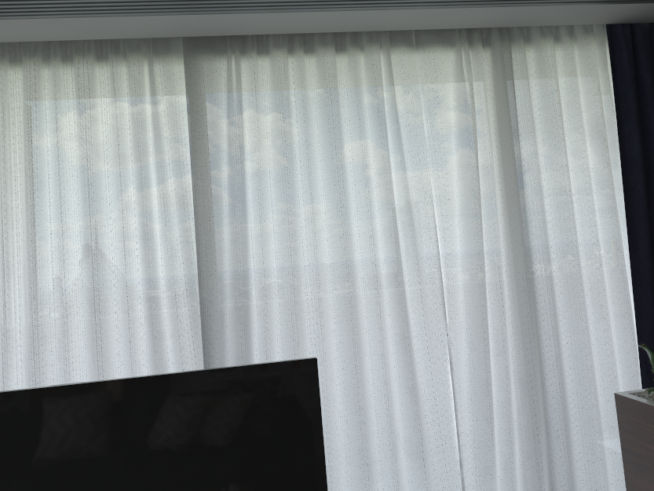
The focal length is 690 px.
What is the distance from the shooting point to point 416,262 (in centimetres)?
321

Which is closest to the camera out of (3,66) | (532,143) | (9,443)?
(9,443)

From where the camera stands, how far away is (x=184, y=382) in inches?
68.7

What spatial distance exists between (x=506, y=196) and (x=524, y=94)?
1.67ft

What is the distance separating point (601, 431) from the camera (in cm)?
336

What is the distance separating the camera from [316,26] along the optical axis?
3.00 m

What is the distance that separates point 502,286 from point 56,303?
1999 millimetres

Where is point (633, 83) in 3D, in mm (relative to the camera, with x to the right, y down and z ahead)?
(1499, -788, 3341)

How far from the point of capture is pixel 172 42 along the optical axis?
3094 millimetres

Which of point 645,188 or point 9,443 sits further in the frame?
point 645,188

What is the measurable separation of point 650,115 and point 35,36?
2.87 meters

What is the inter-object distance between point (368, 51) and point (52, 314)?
1.84 metres

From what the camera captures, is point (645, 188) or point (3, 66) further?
point (645, 188)

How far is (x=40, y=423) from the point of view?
1.69 meters

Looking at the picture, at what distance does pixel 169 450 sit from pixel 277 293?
4.79 feet

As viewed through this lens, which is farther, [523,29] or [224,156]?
[523,29]

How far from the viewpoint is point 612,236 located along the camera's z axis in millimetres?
3371

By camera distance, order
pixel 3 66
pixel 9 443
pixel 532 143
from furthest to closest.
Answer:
pixel 532 143, pixel 3 66, pixel 9 443

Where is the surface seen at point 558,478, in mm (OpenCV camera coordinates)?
(1066, 1068, 3319)

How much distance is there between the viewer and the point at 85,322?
9.97ft

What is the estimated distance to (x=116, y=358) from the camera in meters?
3.05

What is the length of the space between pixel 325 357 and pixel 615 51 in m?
2.06

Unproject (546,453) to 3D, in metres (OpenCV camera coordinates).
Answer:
(1.02, 0.96, 3.32)
